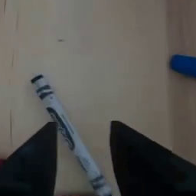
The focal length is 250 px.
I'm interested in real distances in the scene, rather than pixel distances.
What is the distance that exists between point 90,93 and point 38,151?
0.083 meters

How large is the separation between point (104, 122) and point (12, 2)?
3.84 inches

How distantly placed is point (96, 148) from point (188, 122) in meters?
0.056

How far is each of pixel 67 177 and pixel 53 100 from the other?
0.047 meters

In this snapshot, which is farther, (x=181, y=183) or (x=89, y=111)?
(x=89, y=111)

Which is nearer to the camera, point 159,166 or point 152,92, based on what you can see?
point 159,166

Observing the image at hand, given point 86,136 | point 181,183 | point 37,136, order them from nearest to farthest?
point 181,183
point 37,136
point 86,136

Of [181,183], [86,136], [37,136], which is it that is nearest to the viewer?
[181,183]

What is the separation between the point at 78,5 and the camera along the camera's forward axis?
15.7 cm

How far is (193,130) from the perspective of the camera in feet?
0.521

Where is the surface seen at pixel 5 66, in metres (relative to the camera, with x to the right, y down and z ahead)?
(-0.058, -0.020, 0.151)

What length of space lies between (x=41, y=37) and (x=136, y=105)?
7.2 cm

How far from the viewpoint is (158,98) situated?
0.158m

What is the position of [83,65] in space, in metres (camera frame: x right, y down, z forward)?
(-0.009, -0.020, 0.155)

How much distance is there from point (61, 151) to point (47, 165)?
0.236 feet

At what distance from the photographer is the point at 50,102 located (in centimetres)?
15.0

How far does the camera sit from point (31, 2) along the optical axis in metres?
0.155

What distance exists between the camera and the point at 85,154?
5.85 inches

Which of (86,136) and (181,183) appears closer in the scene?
(181,183)

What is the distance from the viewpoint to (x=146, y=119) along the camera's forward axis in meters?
0.157

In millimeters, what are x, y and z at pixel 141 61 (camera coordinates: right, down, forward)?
(26, -22, 159)

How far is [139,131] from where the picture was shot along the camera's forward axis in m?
0.156

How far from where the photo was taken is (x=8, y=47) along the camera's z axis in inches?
5.98
